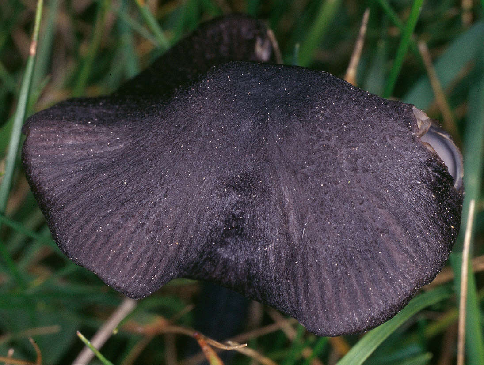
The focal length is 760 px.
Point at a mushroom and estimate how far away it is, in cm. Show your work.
Position in the image: (249, 186)
Edge pixels: (23, 149), (459, 220)
Apparent size = sqrt((459 - 23)^2 + (220 - 149)^2) = 442 px
Actual size ≈ 4.0 cm
Depth = focal length * actual size / apparent size = 760 * 4.0 / 442 = 6.9 cm
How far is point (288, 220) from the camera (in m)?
0.068
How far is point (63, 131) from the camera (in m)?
0.073
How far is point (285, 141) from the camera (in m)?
0.068
